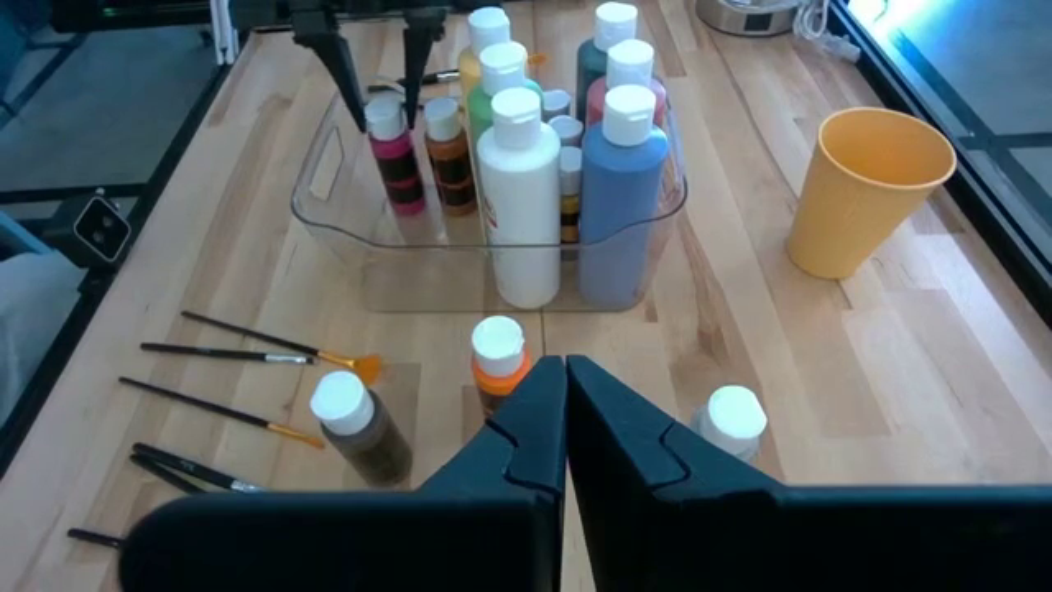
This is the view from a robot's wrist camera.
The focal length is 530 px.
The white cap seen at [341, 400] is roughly 0.031 metres across.
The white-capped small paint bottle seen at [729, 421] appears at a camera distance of 0.243 metres.
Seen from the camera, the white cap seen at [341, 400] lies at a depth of 0.261 metres.
